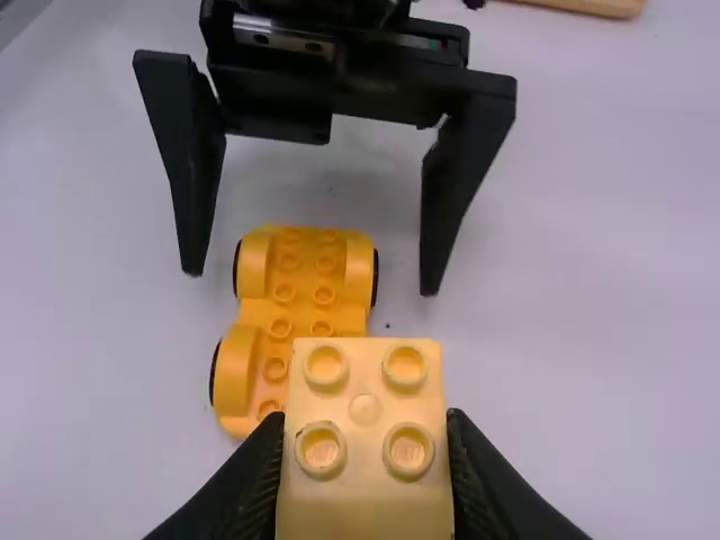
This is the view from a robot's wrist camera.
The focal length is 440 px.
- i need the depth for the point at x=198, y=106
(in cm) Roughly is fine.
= 16
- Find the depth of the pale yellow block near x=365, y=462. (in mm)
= 82
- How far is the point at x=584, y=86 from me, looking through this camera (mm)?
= 324
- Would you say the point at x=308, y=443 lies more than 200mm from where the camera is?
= Nope.
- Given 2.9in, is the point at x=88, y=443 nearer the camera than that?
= Nope.
